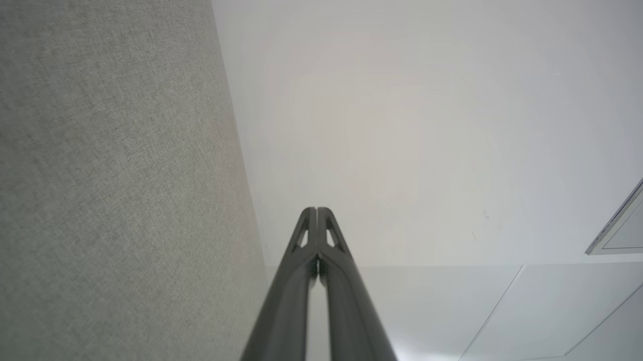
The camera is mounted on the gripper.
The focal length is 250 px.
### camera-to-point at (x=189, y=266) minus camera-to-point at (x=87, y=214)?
102 millimeters

